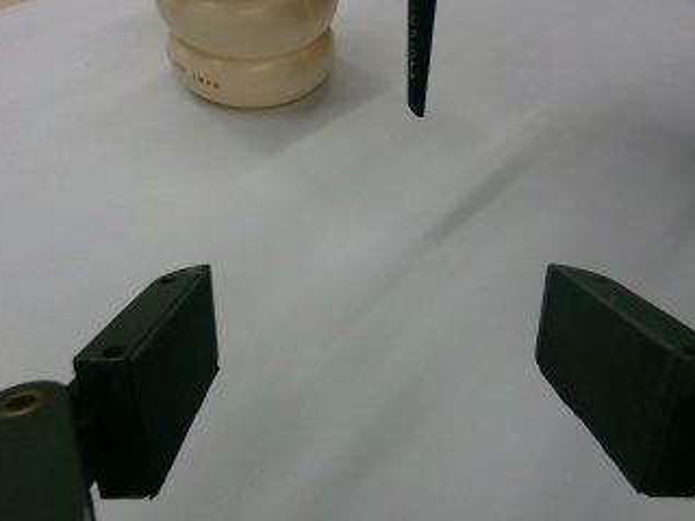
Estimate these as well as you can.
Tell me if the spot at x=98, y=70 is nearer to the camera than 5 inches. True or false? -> false
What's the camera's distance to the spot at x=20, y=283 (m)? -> 0.206 metres
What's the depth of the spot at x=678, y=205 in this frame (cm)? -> 27.0 centimetres
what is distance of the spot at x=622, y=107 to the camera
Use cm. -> 32.2 centimetres
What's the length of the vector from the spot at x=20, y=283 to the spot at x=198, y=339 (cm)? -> 16.5 centimetres
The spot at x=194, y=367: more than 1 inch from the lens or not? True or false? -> true
